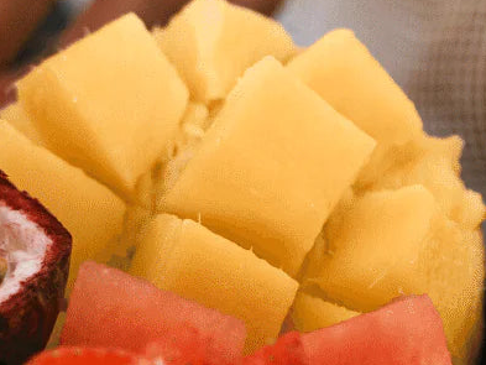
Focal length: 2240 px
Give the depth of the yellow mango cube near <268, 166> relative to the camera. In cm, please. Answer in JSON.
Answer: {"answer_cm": 36.4}
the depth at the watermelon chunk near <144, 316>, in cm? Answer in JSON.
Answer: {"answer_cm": 34.6}
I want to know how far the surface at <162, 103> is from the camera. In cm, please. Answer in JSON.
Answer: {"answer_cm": 37.7}
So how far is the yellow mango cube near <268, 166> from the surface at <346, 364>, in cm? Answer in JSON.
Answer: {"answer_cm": 3.8}
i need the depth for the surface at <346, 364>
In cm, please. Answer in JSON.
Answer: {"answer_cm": 34.3}
